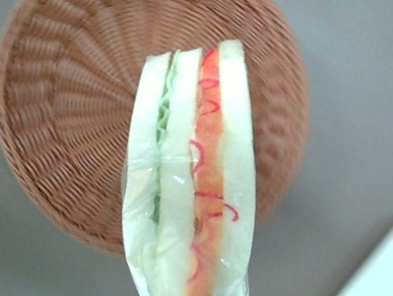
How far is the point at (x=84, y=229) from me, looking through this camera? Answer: Around 15.6 inches
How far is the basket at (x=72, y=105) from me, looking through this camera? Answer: Around 16.4 inches
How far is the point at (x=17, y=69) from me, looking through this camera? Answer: Around 15.1 inches
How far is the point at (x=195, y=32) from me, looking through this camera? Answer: Around 15.1 inches
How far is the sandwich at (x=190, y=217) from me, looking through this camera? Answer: Around 5.7 inches
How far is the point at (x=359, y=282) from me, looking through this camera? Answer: Around 16.6 inches
